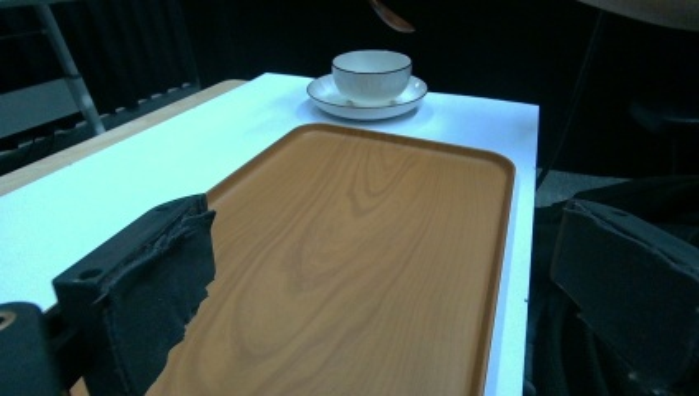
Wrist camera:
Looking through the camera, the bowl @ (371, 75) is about 482 mm away.
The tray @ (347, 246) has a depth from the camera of 293 mm.
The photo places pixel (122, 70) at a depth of 2195 mm.
